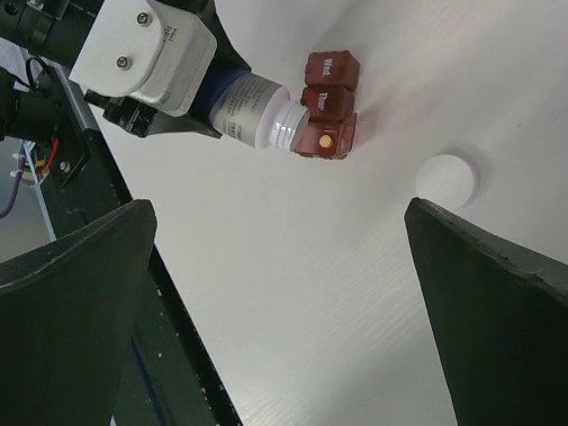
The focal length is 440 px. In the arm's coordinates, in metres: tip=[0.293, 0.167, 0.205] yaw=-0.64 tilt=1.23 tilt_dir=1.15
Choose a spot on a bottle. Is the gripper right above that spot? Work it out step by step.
Bottle: pixel (246, 106)
Spot straight below the gripper: (428, 246)
Gap right in the image ~ -0.095 m
Gap up in the image ~ 0.095 m
Image right, in the arm's axes = (cos(yaw), sin(yaw)) = (cos(-0.64), sin(-0.64)) = (0.802, -0.597)
Image up, in the arm's axes = (-sin(yaw), cos(yaw)) = (0.597, 0.802)
Move = gap right * image right + gap up * image up = -0.095 * (0.802, -0.597) + 0.095 * (0.597, 0.802) = (-0.019, 0.133) m
Goal = tip + move = (0.293, 0.167) + (-0.019, 0.133) = (0.274, 0.300) m
Distance to move = sqrt((-0.019)**2 + 0.133**2) = 0.134 m
Lined up (within 0.02 m)? 0.134 >= 0.02, so no
